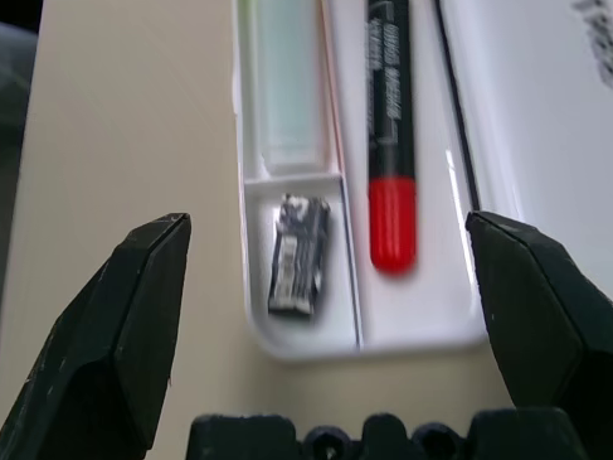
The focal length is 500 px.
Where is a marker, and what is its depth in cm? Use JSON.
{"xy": [392, 168], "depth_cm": 17.8}
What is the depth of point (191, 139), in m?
0.20
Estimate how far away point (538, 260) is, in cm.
9.2
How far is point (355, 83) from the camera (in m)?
0.20
